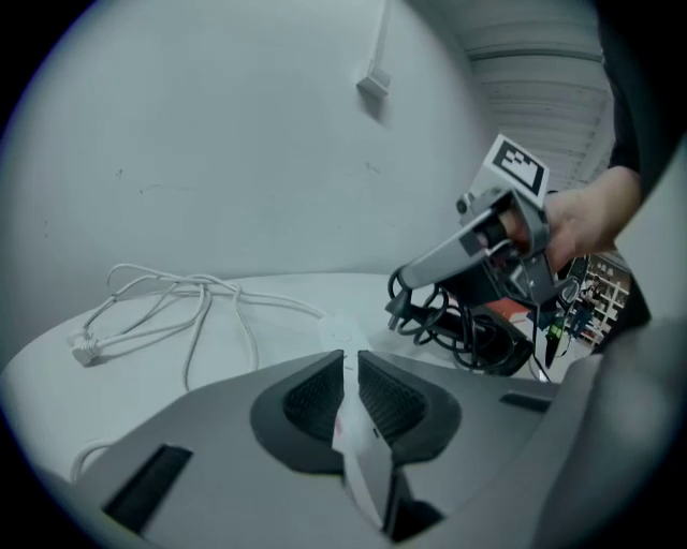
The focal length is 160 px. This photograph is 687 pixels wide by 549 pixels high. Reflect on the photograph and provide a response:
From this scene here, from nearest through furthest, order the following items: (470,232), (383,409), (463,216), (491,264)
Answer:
(383,409)
(470,232)
(491,264)
(463,216)

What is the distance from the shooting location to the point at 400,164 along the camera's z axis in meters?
0.48

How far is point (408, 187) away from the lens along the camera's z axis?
1.763ft

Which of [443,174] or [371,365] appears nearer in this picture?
[371,365]

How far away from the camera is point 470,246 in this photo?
0.377ft

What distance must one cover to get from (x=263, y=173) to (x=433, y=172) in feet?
2.23

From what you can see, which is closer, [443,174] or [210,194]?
[210,194]

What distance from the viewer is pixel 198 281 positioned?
8.31 inches

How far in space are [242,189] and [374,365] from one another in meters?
0.36

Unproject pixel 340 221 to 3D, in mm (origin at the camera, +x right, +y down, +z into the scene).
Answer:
(-10, -141, 430)

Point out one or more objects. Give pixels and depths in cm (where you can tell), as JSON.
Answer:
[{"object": "strip", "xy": [340, 336]}, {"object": "black plug", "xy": [403, 311], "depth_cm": 15.5}, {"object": "dark hair dryer", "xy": [488, 338]}]

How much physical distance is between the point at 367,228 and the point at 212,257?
16.56 inches

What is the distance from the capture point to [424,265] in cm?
13.6

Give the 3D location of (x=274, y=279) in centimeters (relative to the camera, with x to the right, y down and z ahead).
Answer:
(-16.0, 1.4, 35.0)

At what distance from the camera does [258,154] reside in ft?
0.86

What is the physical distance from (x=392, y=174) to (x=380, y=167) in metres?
0.06

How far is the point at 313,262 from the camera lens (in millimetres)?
424

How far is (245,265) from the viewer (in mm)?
325
